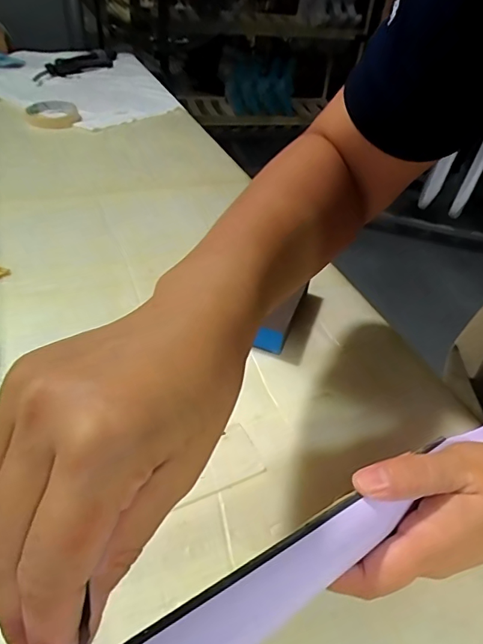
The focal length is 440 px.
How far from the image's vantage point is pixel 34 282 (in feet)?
1.353

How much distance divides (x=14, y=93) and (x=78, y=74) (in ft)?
0.431

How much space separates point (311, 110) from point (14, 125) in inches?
77.35

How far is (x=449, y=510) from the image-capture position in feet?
0.675

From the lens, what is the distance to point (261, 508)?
10.70 inches

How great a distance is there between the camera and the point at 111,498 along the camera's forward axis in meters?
0.120

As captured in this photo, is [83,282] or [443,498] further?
[83,282]

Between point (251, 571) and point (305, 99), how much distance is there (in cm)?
240.6

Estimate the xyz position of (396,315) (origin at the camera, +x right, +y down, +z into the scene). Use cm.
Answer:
(73.4, -3.0, 210.0)

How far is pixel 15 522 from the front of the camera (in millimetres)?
122

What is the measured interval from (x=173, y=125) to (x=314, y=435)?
609 millimetres

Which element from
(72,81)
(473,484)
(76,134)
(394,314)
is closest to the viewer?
(473,484)

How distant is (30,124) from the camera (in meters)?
0.692

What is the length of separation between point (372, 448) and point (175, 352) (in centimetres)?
21.3

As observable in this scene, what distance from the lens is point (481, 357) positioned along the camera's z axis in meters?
0.410

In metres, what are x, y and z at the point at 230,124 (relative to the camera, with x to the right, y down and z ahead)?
(-0.051, -0.956, 2.153)

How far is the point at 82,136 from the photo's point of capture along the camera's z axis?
69.1 cm

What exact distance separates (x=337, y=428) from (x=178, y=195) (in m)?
0.385

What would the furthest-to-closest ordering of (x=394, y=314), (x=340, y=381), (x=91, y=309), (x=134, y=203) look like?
(x=394, y=314) → (x=134, y=203) → (x=91, y=309) → (x=340, y=381)

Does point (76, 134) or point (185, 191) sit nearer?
point (185, 191)

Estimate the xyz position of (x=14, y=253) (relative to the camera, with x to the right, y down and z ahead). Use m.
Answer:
(-0.224, -0.068, 0.438)

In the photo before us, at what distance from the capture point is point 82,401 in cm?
12.4
